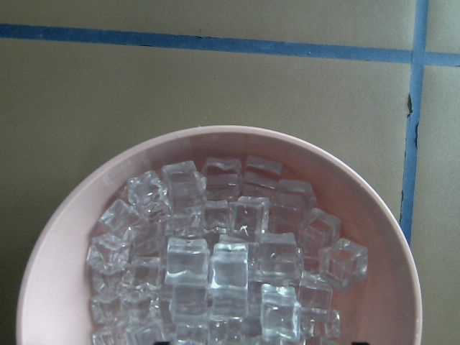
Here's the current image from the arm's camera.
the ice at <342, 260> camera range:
0.208 meters.
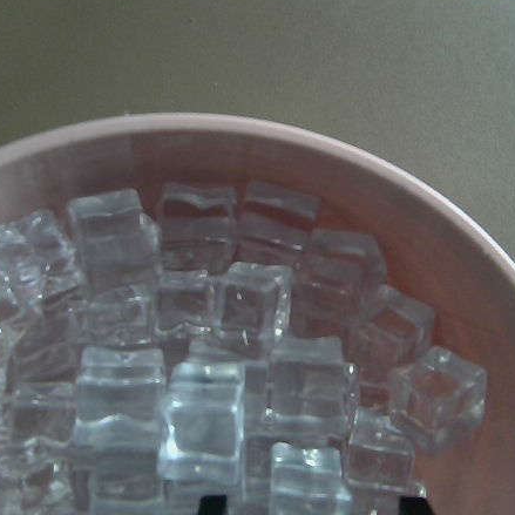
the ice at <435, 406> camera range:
0.169 meters.
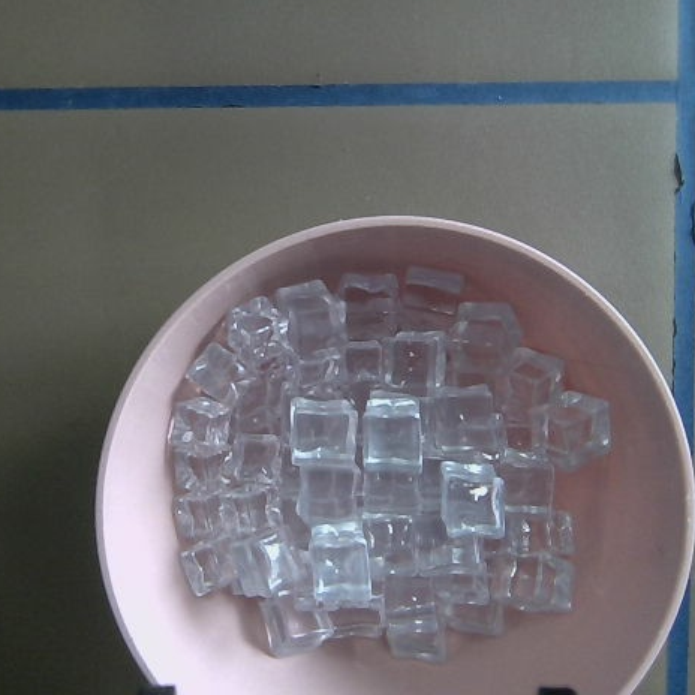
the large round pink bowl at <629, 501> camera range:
0.260 meters.
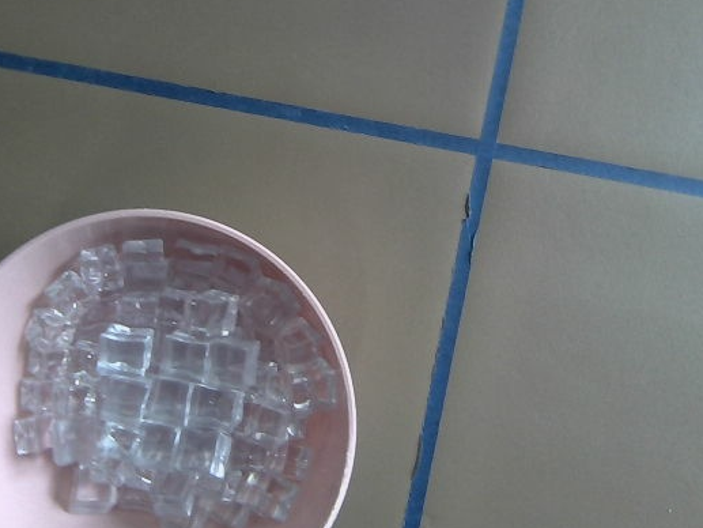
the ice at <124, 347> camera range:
0.330 meters.
